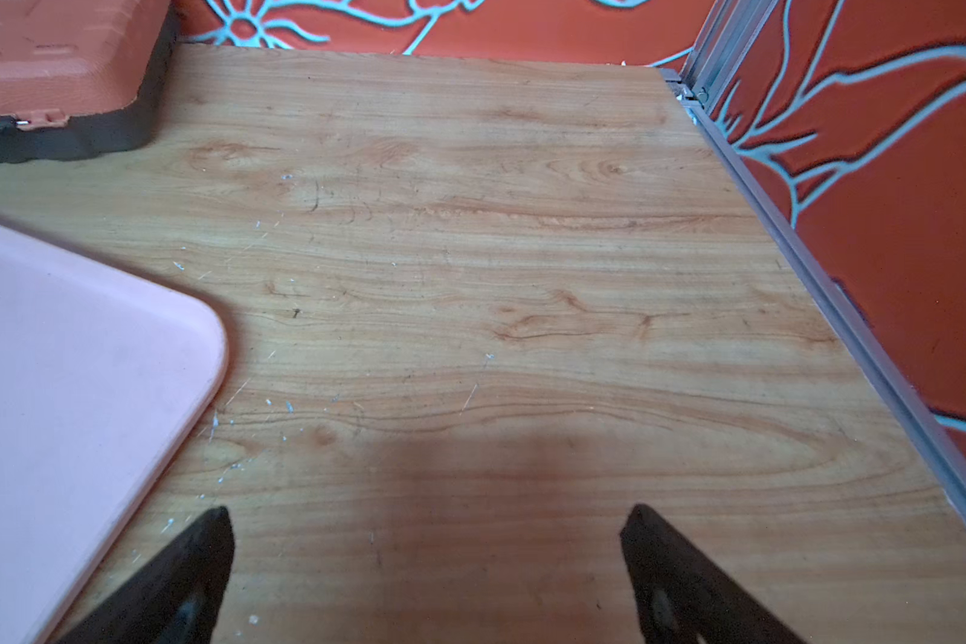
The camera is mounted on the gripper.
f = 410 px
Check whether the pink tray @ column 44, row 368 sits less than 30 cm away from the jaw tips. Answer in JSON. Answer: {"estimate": true}
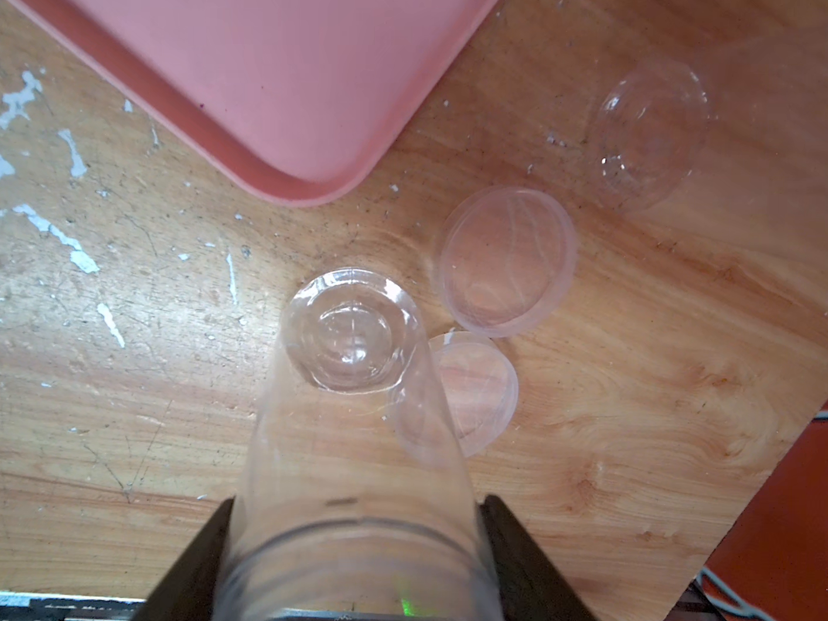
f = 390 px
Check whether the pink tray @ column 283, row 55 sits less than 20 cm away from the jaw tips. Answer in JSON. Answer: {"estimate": true}
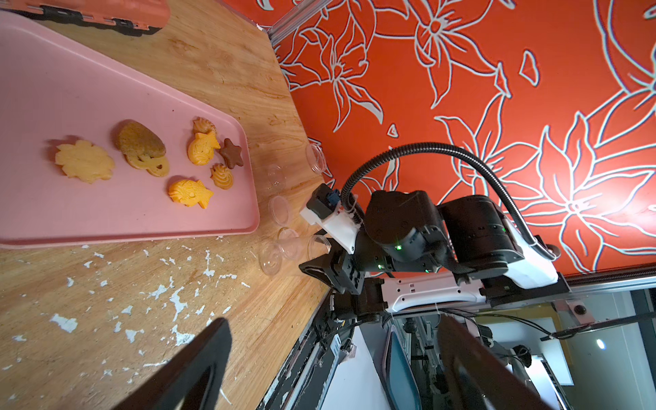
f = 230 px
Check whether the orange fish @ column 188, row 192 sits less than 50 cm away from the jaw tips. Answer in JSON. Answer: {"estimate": true}
